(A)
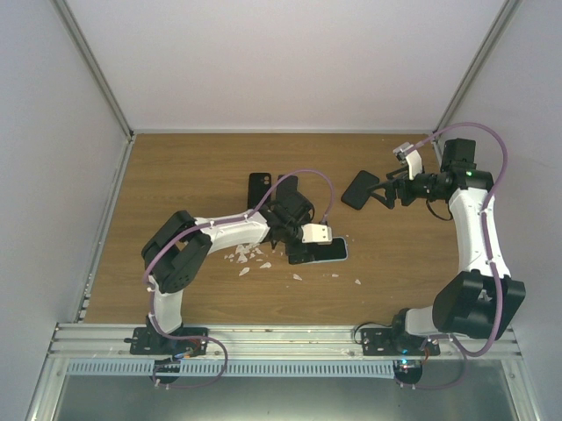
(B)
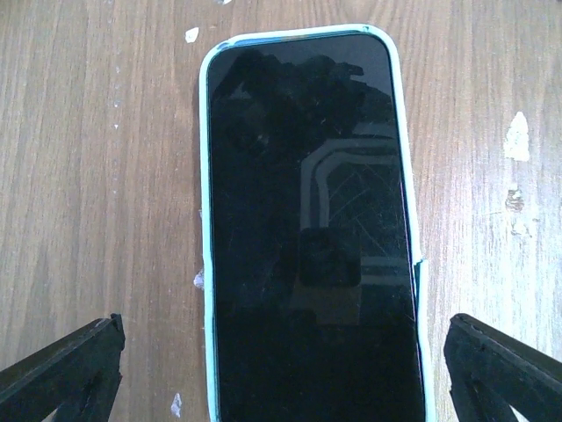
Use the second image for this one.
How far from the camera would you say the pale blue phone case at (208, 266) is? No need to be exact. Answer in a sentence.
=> The distance from the camera to the pale blue phone case at (208, 266) is 13 cm.
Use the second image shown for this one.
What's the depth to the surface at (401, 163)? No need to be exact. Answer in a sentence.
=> The surface at (401, 163) sits 12 cm from the camera.
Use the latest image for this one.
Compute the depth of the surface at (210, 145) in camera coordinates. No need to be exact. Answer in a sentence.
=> The distance from the camera to the surface at (210, 145) is 13 cm.
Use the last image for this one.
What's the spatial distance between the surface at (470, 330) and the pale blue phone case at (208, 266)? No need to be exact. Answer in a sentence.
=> The distance separating the surface at (470, 330) and the pale blue phone case at (208, 266) is roughly 8 cm.
